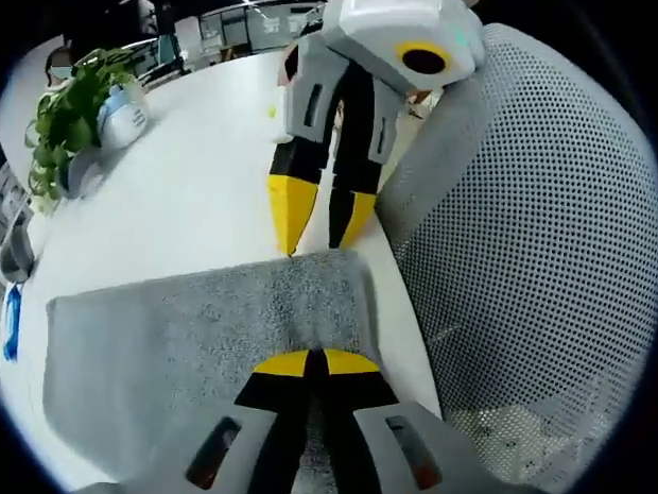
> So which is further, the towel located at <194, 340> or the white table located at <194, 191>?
white table
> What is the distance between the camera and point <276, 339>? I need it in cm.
12.4
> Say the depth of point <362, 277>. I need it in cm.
15.5
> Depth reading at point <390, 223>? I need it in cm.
19.7
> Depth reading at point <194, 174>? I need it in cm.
22.5
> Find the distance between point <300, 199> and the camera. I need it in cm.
12.2
